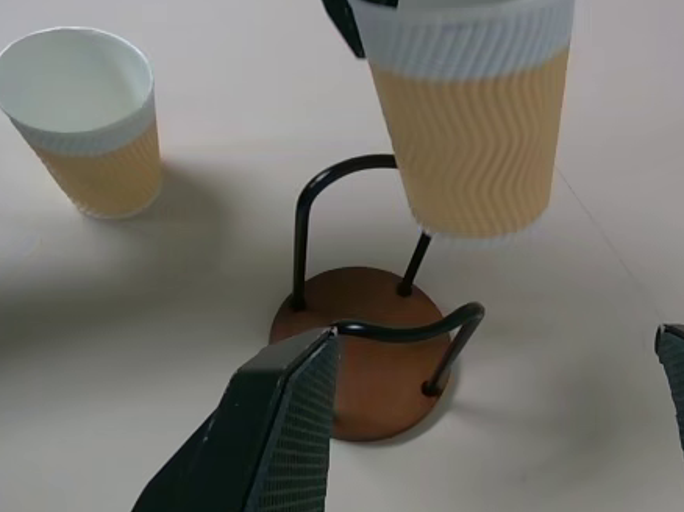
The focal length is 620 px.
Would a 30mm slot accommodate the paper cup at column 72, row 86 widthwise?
no
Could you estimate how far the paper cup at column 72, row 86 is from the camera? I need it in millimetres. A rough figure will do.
326mm
